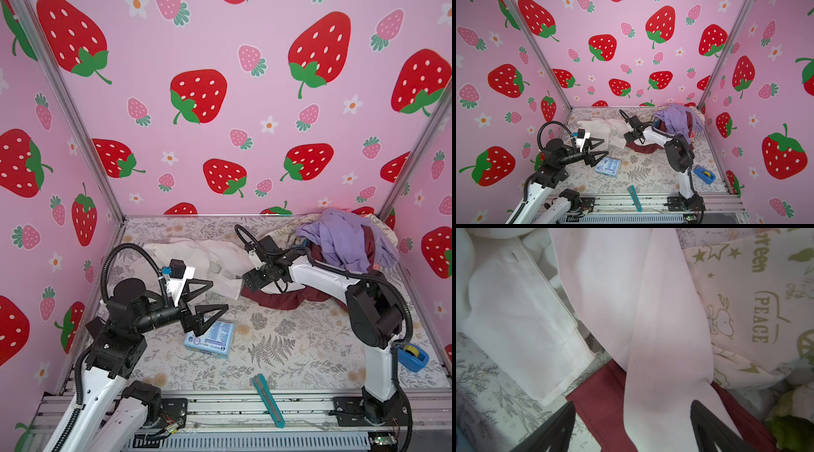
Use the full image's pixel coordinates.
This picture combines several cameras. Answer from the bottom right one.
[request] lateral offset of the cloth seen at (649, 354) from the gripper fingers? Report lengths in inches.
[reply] right by 0.7 inches
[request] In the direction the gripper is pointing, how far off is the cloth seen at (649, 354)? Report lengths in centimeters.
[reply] 4.4 centimeters
